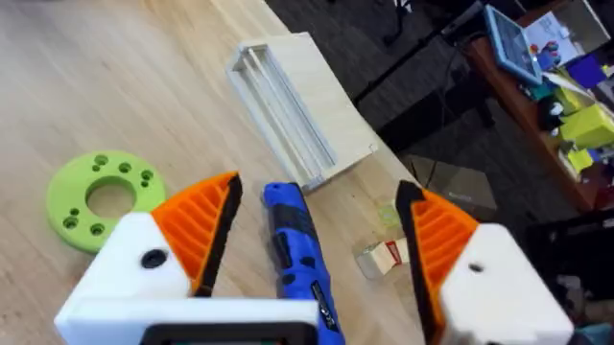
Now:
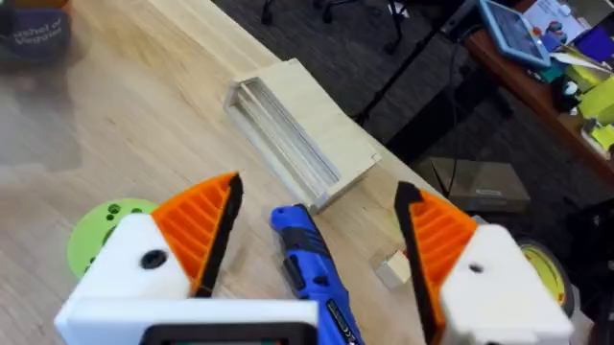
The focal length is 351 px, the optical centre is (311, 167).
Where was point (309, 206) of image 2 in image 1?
[301, 186]
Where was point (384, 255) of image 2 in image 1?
[366, 244]
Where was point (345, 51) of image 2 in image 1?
[344, 35]
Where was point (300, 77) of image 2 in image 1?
[310, 52]
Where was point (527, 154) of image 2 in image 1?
[500, 166]
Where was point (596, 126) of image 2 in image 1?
[572, 148]
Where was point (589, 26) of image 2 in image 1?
[583, 52]
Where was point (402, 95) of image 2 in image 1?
[393, 89]
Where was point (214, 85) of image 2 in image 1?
[218, 46]
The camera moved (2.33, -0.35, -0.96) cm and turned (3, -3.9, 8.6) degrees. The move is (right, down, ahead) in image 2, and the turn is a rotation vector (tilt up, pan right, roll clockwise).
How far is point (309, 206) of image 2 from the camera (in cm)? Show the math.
Same point in image 1: (301, 186)
Lens distortion: small
With the camera's turn undone = (301, 186) rotated by (-3, 3.9, -8.6) degrees = (329, 204)
Shift in x = 329 − 309 = 20 px
Pixels from centre = 329 − 311 = 18 px
Depth = (focal length × move right − pixels from centre × move ahead) ÷ shift = (351 × 2.33 − 18 × (-0.96)) ÷ 20 = (817.83 − (-17.28)) ÷ 20 = 835.11 ÷ 20 = 41.8 cm
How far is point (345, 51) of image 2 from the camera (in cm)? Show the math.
Same point in image 1: (344, 35)
Lens distortion: small
With the camera's turn undone = (344, 35) rotated by (-3, 3.9, -8.6) degrees = (349, 50)
Shift in x = 349 − 345 = 4 px, too small to triangulate
Depth by eye ≈ 217.6 cm
